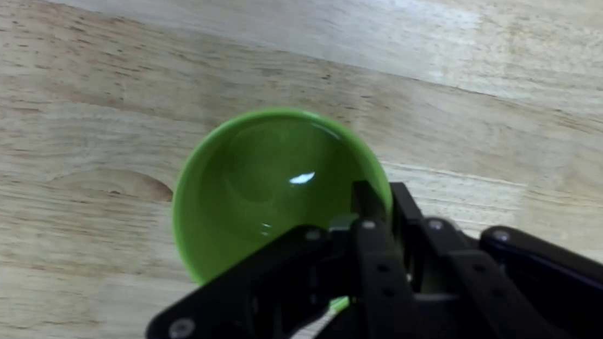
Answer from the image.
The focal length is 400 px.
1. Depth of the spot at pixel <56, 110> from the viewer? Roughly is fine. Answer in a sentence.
I'd say 231 mm.
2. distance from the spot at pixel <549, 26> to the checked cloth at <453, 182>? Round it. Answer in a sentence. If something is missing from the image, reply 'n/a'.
n/a
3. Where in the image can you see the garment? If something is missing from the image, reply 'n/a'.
n/a
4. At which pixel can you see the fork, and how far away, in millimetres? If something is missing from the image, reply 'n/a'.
n/a
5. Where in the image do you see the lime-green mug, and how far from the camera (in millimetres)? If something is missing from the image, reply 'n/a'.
<269, 197>, 239 mm
